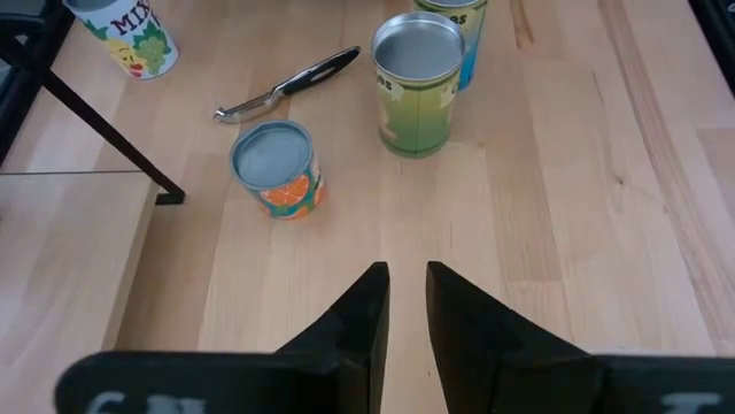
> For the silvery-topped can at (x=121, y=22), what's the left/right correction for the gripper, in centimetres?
From here, 24.7 centimetres left.
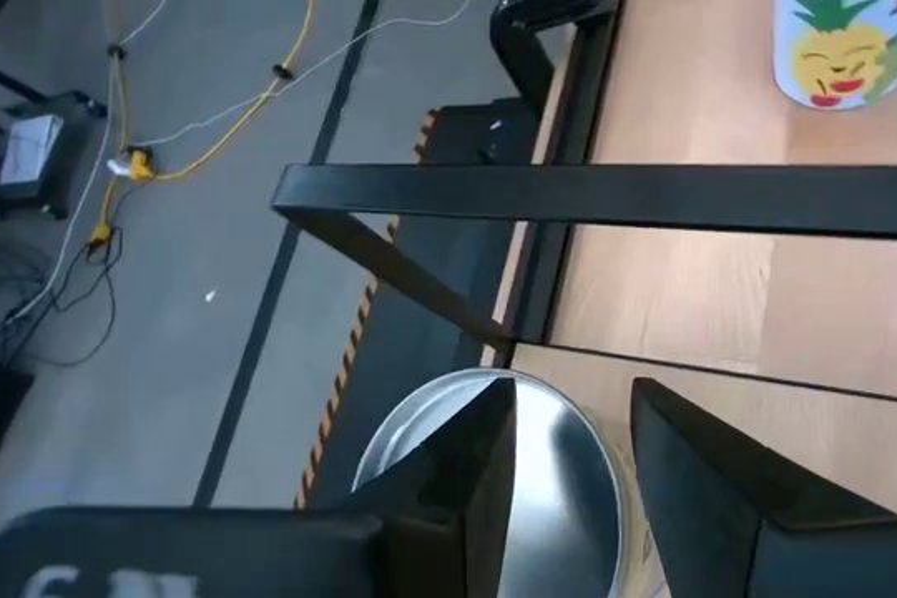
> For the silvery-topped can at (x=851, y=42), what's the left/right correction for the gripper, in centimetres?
From here, 12.5 centimetres right.
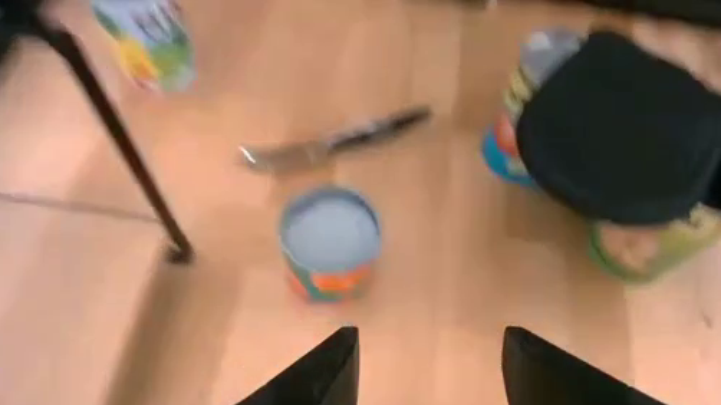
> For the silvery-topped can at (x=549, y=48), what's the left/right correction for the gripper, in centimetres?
From here, 10.3 centimetres right.
